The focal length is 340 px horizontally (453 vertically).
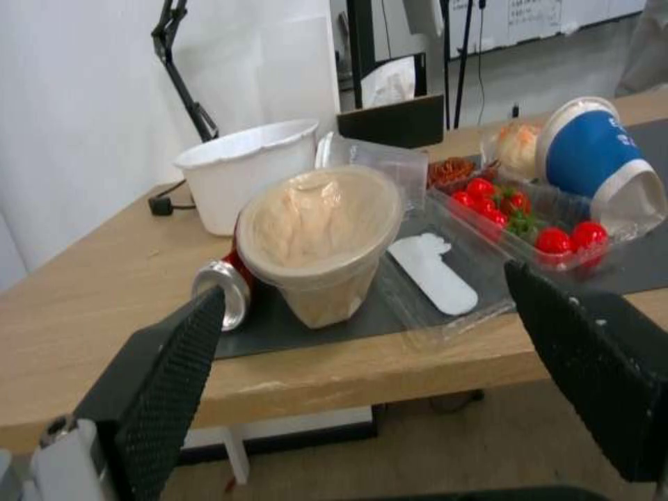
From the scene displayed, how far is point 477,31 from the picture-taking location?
2.323 meters

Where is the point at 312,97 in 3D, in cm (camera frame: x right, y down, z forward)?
(-4.6, -26.7, 75.0)

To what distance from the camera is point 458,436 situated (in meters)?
1.069

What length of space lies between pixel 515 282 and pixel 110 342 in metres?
0.367

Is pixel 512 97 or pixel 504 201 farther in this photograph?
pixel 512 97

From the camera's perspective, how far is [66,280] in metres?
0.474

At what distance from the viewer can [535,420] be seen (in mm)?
1071

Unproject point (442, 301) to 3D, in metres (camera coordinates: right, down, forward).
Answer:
(0.089, 0.027, 0.277)

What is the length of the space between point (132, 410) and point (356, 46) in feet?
3.455

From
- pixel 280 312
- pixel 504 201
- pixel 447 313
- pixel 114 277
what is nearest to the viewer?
pixel 447 313

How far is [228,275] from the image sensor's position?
0.275 metres

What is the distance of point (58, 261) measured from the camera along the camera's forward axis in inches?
20.70

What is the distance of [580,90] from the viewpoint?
2.677m

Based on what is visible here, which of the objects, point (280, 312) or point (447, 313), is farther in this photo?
point (280, 312)

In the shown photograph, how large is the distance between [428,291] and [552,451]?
0.979 metres

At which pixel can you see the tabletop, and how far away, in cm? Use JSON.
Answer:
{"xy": [91, 292], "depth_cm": 43.3}

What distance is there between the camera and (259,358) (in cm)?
27.0

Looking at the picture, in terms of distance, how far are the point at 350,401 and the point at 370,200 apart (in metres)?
0.154
